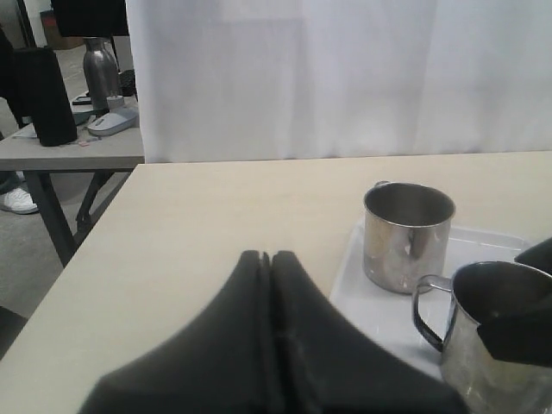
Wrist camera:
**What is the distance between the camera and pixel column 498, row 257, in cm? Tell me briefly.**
Measured from the camera, pixel column 498, row 257 is 45.9 cm away.

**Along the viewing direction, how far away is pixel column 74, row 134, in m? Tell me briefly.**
From where the picture was taken, pixel column 74, row 134 is about 1.103 m away.

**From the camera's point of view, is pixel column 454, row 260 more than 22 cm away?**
Yes.

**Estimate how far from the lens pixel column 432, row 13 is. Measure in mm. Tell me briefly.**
The depth of pixel column 432, row 13 is 588 mm.

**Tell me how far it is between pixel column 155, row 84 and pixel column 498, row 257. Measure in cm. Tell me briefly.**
The straight-line distance between pixel column 155, row 84 and pixel column 498, row 257 is 51.7 cm.

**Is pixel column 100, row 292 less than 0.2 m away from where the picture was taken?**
No.

